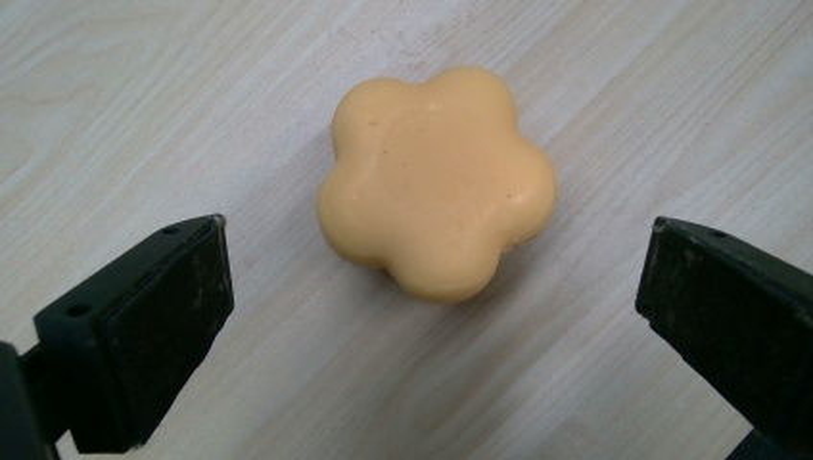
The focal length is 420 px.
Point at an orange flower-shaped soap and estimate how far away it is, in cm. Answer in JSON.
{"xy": [438, 183], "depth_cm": 10.3}
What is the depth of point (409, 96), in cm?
10.8
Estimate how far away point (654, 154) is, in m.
0.137
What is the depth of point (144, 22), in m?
0.147
